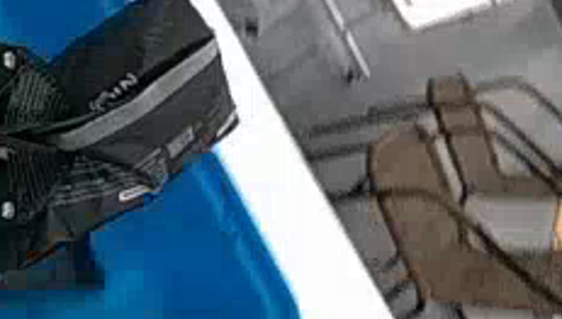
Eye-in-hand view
The spot at (463, 54) lies at roughly 3.62 meters from the camera.
In this image, the depth of the spot at (392, 200) is roughly 1.23 meters.
The actual distance between the spot at (302, 198) and the spot at (210, 3) is close to 0.19 meters.
The estimated depth of the spot at (302, 198) from the camera is 0.47 meters.
A string stretched from the spot at (441, 234) to the spot at (456, 69) would measure 2.17 meters.
From the spot at (463, 54) to the spot at (281, 84) it is 2.14 meters.
